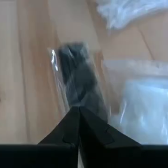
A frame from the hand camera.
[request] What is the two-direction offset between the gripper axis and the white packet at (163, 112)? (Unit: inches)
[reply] 2.6 inches right / 0.2 inches down.
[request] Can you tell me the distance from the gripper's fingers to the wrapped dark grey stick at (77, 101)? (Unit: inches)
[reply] About 0.8 inches.
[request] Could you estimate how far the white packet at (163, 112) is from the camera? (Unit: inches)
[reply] About 4.6 inches.
